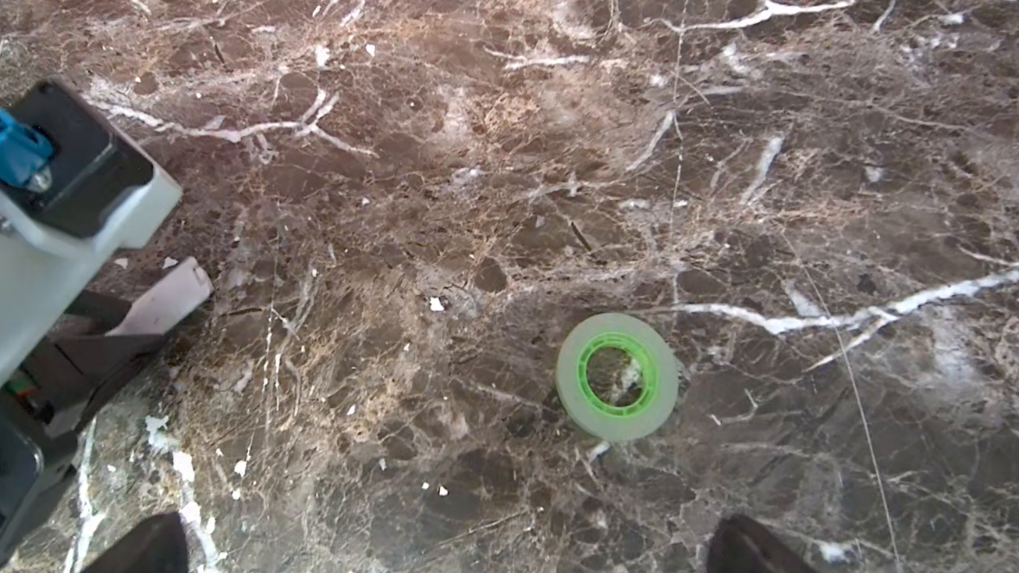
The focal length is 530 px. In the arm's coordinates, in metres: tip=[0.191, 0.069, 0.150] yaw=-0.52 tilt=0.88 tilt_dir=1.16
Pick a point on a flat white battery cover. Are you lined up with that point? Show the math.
Flat white battery cover: at (175, 296)
Going straight down, the gripper lands at: (486, 507)
Gap right in the picture ≈ -0.151 m
Gap up in the picture ≈ 0.091 m
Picture right, in the arm's axes = (cos(yaw), sin(yaw)) = (cos(-0.52), sin(-0.52)) = (0.868, -0.497)
Picture up, in the arm's axes = (-sin(yaw), cos(yaw)) = (0.497, 0.868)
Move = gap right × picture right + gap up × picture up = -0.151 × (0.868, -0.497) + 0.091 × (0.497, 0.868) = (-0.086, 0.154) m
New position = tip + move = (0.191, 0.069) + (-0.086, 0.154) = (0.105, 0.223) m
Length of the move = √((-0.086)² + 0.154²) = 0.176 m
Lined up (within 0.02 m)? 0.176 ≥ 0.02, so no
